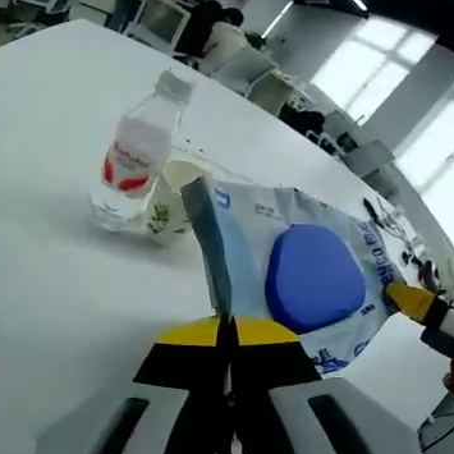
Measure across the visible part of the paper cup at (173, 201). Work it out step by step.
Physical size ≈ 9.6 cm
Edges: (160, 243), (187, 161)
Size in pixels = sqrt((187 - 160)^2 + (243 - 161)^2) = 86 px
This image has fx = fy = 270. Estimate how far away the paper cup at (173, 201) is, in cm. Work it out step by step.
Distance = focal length * physical size / size in pixels = 270 * 9.6 / 86 = 30.1 cm
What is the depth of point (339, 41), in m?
3.730
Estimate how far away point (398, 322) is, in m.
0.522
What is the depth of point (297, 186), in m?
0.690
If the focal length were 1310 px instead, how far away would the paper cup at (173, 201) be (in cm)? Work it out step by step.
Distance = focal length * physical size / size in pixels = 1310 * 9.6 / 86 = 146.2 cm
